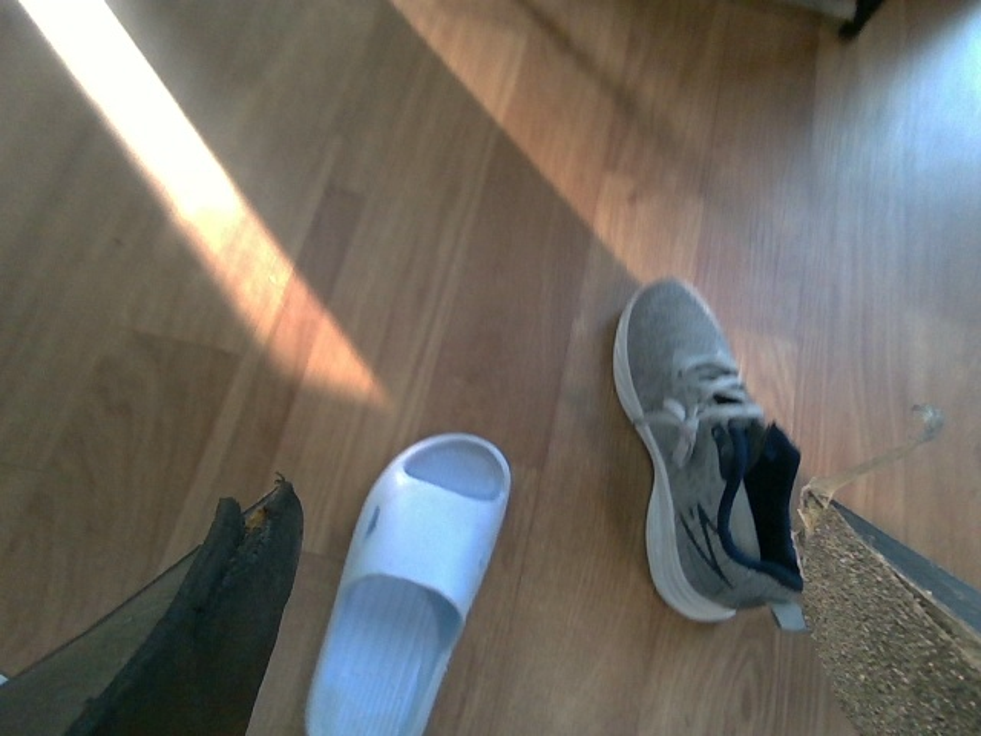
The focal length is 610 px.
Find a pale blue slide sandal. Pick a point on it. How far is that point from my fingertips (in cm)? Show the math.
Where the fingertips would meet: pixel (543, 505), depth ≈ 10.2 cm
Pale blue slide sandal: pixel (402, 583), depth ≈ 44.6 cm
Forward = object depth - fingertip depth = 44.6 - 10.2 = 34.4 cm
Right of the fingertips ≈ -7.3 cm
Down from the fingertips ≈ 13.0 cm
Distance = √(forward² + right² + down²) = √(34.4² + (-7.3)² + 13.0²) = 37.5 cm
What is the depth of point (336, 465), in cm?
50.1
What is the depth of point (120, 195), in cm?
55.0
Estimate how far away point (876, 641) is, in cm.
8.0
